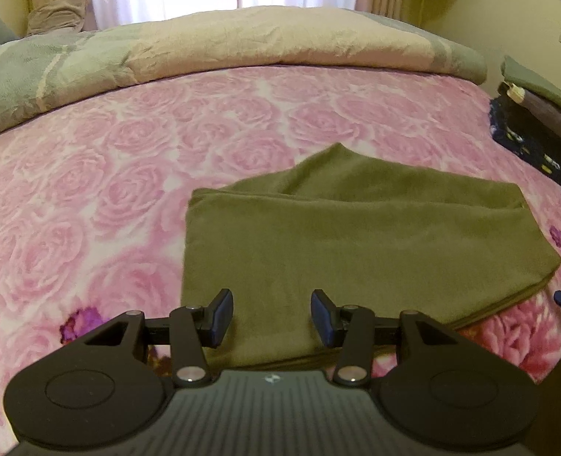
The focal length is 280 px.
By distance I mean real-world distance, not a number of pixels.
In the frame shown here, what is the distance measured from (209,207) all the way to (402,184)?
19.8cm

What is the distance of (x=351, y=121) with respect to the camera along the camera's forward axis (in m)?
0.41

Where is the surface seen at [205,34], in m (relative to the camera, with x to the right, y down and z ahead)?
(-0.173, -0.457, 0.518)

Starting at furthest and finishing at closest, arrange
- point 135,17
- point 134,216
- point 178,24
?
1. point 135,17
2. point 178,24
3. point 134,216

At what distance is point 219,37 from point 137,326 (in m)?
0.66

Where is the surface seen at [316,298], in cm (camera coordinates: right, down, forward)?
(1.7, 3.4, 12.8)

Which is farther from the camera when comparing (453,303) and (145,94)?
(145,94)

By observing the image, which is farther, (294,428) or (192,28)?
(192,28)

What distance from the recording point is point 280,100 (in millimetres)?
452

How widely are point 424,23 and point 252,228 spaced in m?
2.34

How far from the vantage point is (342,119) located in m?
0.41

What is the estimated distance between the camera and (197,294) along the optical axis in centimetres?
18.8

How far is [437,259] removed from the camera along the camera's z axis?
21.6 cm

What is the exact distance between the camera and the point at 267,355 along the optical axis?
15.3cm

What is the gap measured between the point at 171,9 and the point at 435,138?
5.529 feet

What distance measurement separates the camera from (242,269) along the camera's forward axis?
7.95 inches

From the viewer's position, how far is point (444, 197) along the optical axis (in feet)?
0.89

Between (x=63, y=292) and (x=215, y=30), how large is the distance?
0.64m

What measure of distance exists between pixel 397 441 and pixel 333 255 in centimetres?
17.9

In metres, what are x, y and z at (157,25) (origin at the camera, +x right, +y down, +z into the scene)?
(-0.382, -0.641, 0.632)

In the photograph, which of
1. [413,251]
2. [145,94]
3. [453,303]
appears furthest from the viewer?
[145,94]

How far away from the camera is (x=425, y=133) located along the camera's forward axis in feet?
1.35

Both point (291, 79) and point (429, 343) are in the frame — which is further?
point (291, 79)
